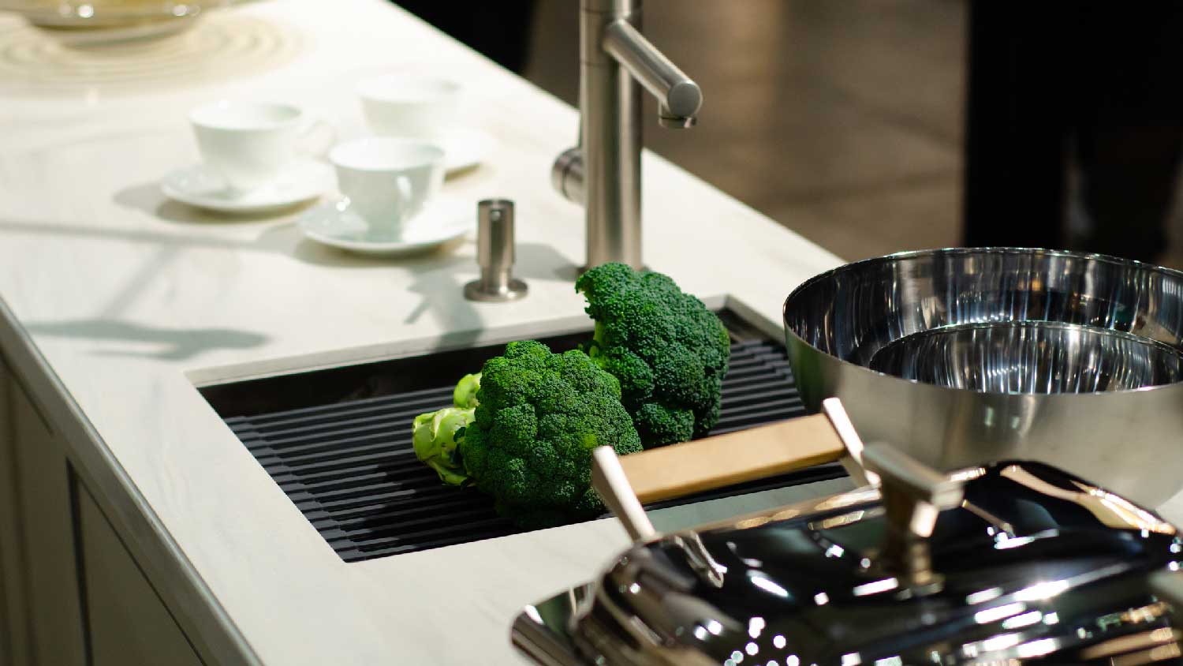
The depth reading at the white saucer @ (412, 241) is 6.2 feet.
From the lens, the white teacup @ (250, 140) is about 6.5 feet away.
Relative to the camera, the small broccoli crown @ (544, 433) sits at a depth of 4.7 feet.
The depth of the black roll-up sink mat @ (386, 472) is 5.1 feet.
